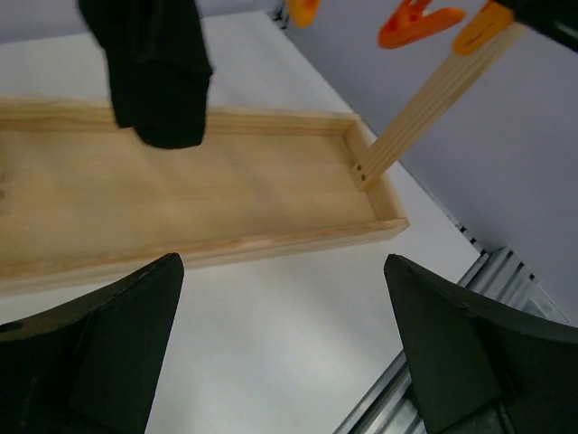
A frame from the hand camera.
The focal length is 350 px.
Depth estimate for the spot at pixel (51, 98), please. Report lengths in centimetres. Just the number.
44.0
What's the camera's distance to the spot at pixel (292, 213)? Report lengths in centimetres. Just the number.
54.6
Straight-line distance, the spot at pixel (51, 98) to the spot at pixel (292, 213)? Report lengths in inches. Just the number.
13.9
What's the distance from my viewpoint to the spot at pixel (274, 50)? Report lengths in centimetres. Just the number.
74.1
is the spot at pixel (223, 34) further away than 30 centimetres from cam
yes
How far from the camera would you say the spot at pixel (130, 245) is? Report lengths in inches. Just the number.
17.0
